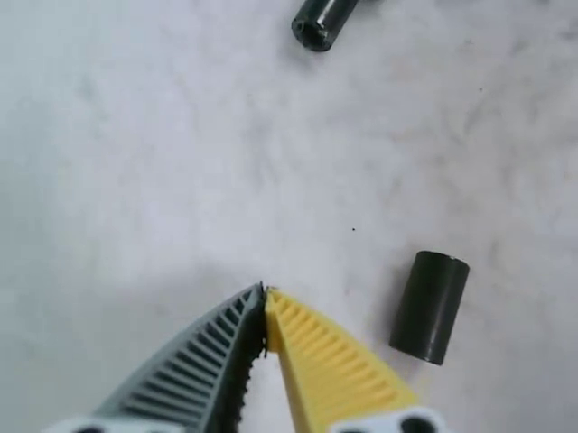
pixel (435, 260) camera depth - 0.134 m
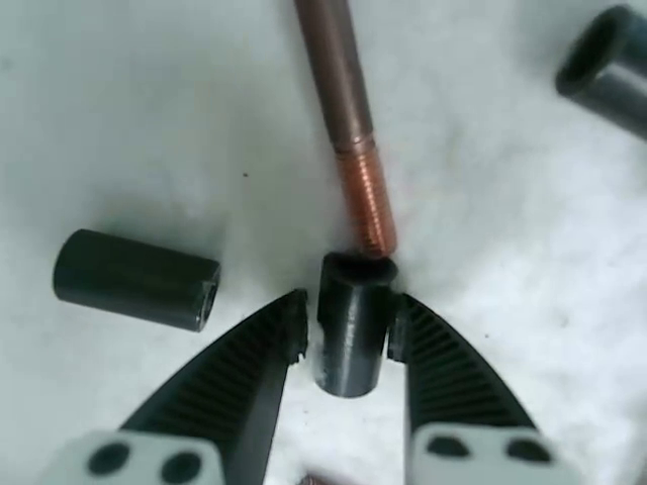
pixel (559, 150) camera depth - 0.101 m
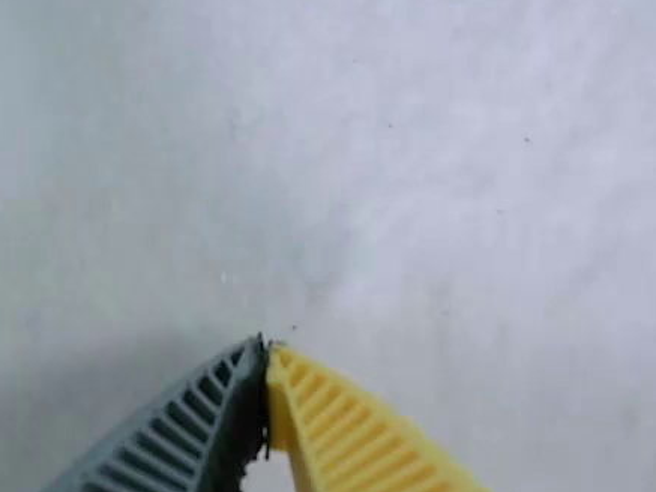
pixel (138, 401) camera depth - 0.142 m
